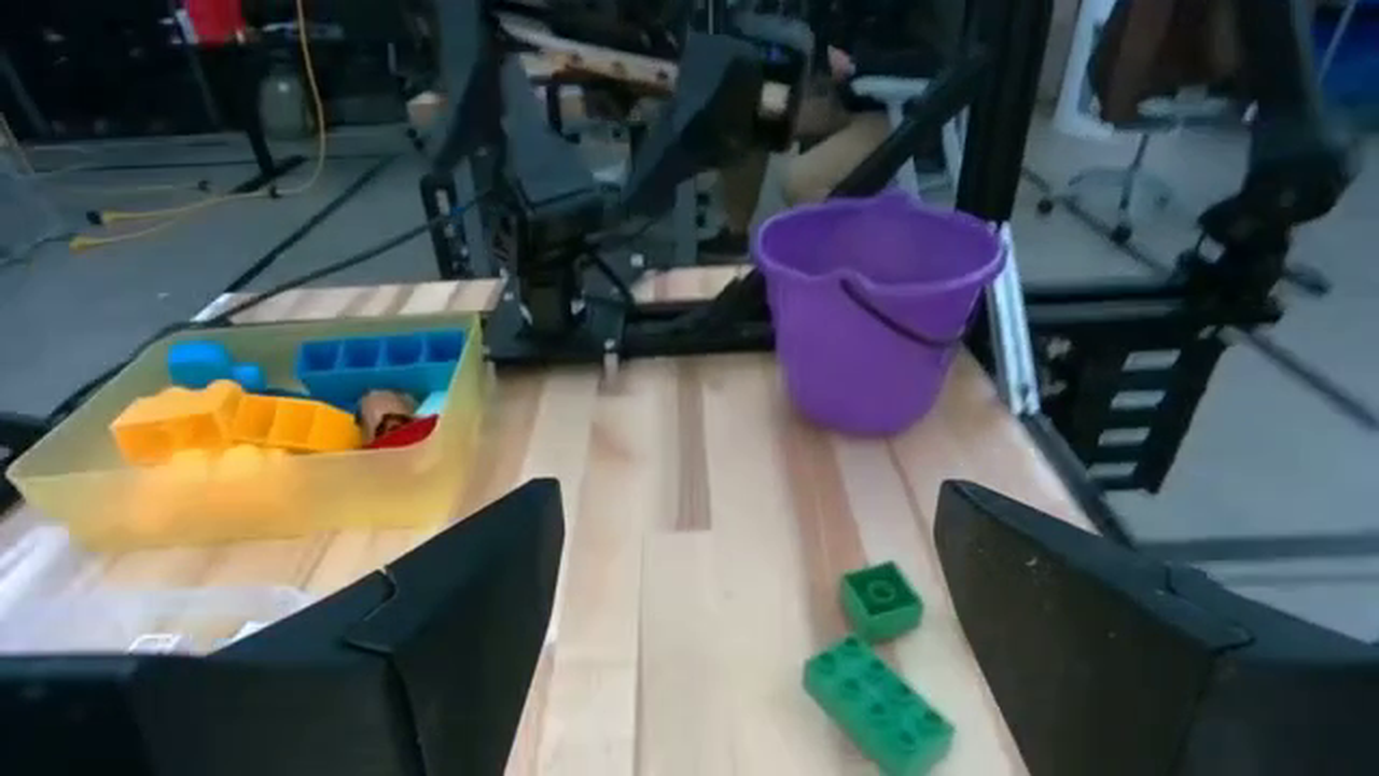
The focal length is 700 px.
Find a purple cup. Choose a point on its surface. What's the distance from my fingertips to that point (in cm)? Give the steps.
Where the fingertips would meet: at (758, 516), depth ≈ 11.0 cm
Purple cup: at (882, 305), depth ≈ 41.2 cm
Ahead = object depth - fingertip depth = 41.2 - 11.0 = 30.2 cm
Right of the fingertips ≈ 10.1 cm
Down from the fingertips ≈ -7.2 cm
Total distance = √(ahead² + right² + down²) = √(30.2² + 10.1² + (-7.2)²) = 32.6 cm
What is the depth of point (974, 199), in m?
0.548
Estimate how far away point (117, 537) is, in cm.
43.0
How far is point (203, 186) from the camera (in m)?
4.265
